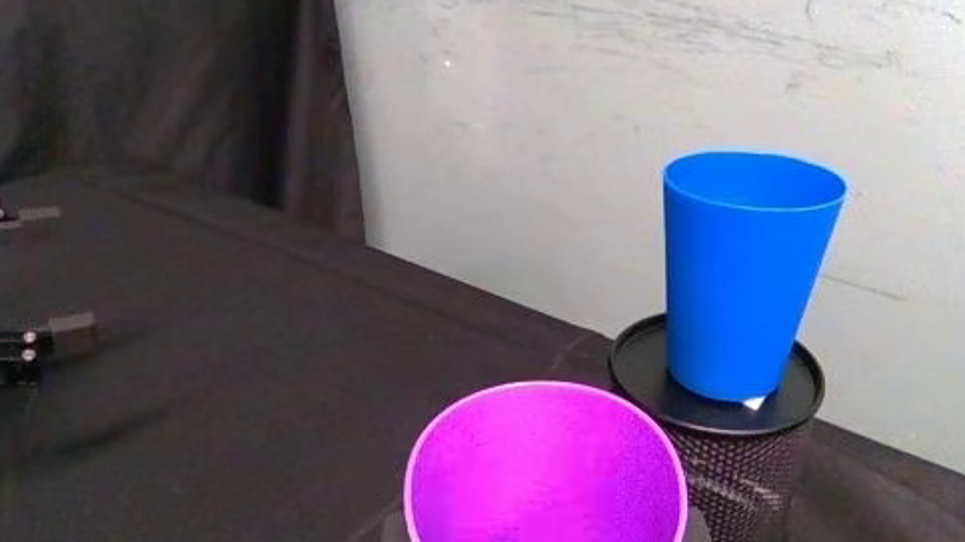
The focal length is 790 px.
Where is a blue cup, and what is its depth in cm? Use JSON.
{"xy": [752, 217], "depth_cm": 25.3}
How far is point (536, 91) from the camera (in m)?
0.80
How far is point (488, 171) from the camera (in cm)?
89.1
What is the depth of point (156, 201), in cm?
71.6
